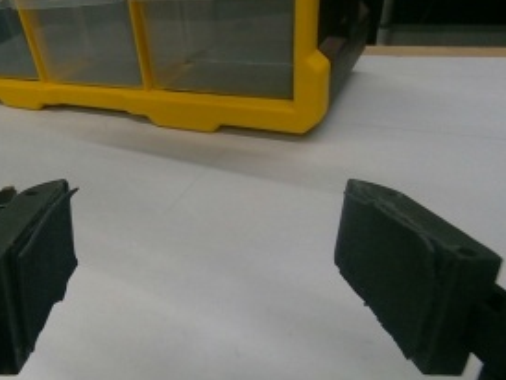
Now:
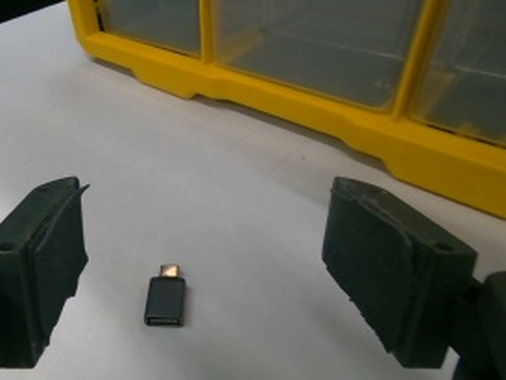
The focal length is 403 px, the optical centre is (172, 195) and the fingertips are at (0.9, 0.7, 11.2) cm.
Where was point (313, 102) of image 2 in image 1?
[105, 91]
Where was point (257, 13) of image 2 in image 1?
[81, 51]
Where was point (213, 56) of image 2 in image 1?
[47, 76]
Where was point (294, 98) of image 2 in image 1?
[95, 91]
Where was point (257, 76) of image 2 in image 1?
[75, 83]
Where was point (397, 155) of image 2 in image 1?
[155, 111]
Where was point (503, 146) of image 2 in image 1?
[208, 92]
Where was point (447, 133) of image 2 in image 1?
[177, 92]
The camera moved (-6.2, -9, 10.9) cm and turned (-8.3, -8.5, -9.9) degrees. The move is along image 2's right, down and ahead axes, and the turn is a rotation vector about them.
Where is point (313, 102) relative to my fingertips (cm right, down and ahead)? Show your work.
Match in image 1: (105, 91)
Lens distortion: small
Without the rotation = (105, 91) rotated by (8.3, 8.5, 9.9) degrees = (188, 22)
Shift in x = 188 - 313 = -125 px
Pixels from centre = 188 - 172 = 16 px
Depth = (focal length * move right - pixels from centre * move ahead) / shift = (403 * (-6.2) - 16 * 10.9) / (-125) = (-2498.6 - 174.4) / (-125) = -2673 / (-125) = 21.4 cm
Right of the camera = (x - centre x) * depth / focal length = (313 - 172) * 21.4 / 403 = 7.5 cm
Down from the camera = (y - centre y) * depth / focal length = (102 - 195) * 21.4 / 403 = -4.9 cm
Offset = (right, down, depth) - fingertips = (7.5, -4.9, 21.4) - (0.9, 0.7, 11.2) = (6.6, -5.6, 10.2) cm
Between the fingers? no
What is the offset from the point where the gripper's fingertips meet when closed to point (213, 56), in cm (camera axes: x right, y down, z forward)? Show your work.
Match in image 1: (47, 76)
Lens distortion: small
Without the rotation = (47, 76) rotated by (8.3, 8.5, 9.9) degrees = (132, -1)
Shift in x = 132 - 213 = -81 px
Pixels from centre = 132 - 172 = -40 px
Depth = (focal length * move right - pixels from centre * move ahead) / shift = (403 * (-6.2) - (-40) * 10.9) / (-81) = (-2498.6 - (-436)) / (-81) = -2062.6 / (-81) = 25.5 cm
Right of the camera = (x - centre x) * depth / focal length = (213 - 172) * 25.5 / 403 = 2.6 cm
Down from the camera = (y - centre y) * depth / focal length = (56 - 195) * 25.5 / 403 = -8.8 cm
Offset = (right, down, depth) - fingertips = (2.6, -8.8, 25.5) - (0.9, 0.7, 11.2) = (1.7, -9.5, 14.3) cm
Between the fingers? no
